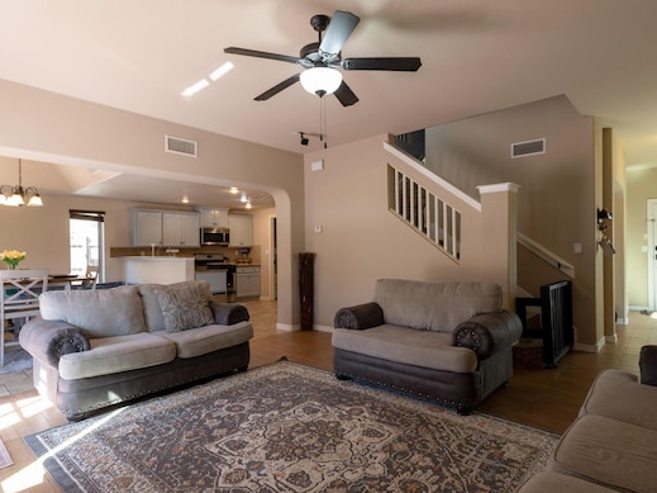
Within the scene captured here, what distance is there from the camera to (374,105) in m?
4.07

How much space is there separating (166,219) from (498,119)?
6.86 metres

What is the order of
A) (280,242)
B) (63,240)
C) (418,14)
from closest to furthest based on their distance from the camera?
(418,14) < (280,242) < (63,240)

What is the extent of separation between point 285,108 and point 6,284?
12.5 feet

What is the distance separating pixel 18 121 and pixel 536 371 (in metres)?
5.43

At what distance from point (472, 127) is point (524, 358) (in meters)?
3.43

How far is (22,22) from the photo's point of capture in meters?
2.47

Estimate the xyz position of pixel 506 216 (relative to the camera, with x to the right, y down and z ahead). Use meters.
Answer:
(1.78, -0.30, 3.91)

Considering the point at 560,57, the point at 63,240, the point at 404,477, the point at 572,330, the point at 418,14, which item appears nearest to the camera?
the point at 404,477

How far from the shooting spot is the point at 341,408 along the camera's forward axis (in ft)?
9.58

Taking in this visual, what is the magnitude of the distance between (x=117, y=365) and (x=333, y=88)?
256cm

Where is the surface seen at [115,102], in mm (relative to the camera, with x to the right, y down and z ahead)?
(-2131, -1441, 3797)

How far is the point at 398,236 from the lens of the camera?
5.01m

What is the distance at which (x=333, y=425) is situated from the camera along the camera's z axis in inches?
104

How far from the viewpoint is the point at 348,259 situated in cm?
554

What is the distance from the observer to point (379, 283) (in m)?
4.08

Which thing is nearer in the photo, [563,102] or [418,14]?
[418,14]

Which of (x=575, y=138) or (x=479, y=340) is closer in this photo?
(x=479, y=340)

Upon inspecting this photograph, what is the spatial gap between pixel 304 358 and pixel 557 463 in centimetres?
319

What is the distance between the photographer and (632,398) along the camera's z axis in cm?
186

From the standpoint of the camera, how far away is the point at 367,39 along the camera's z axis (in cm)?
281

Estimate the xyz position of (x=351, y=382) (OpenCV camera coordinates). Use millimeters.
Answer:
(205, 1244, 3516)

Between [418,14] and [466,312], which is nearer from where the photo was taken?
[418,14]
